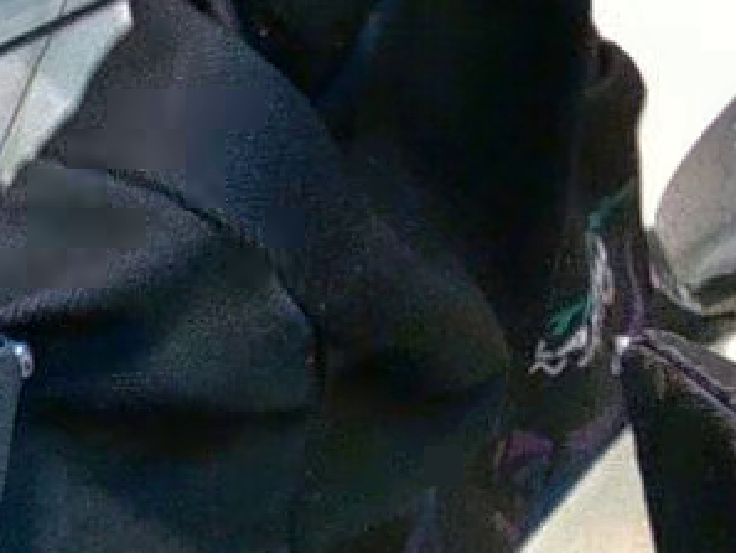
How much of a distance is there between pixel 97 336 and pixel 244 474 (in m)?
0.03

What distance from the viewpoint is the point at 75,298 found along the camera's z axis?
0.11 meters

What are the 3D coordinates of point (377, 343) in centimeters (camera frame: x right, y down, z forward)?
(0.1, 1.0, 15.8)

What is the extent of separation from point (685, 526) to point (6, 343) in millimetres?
70

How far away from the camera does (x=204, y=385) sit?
0.13 m

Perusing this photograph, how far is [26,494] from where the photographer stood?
109mm

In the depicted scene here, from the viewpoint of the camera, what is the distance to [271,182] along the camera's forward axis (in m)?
0.13

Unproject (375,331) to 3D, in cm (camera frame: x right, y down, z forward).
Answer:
(0.1, 0.8, 15.5)

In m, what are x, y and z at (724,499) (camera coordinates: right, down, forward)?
(0.031, 0.020, 0.095)

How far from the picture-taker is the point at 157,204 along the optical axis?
0.409 feet

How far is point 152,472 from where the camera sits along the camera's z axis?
124 millimetres

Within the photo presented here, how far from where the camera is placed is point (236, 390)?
5.11 inches

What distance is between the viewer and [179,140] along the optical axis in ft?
0.42

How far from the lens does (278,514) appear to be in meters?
0.14
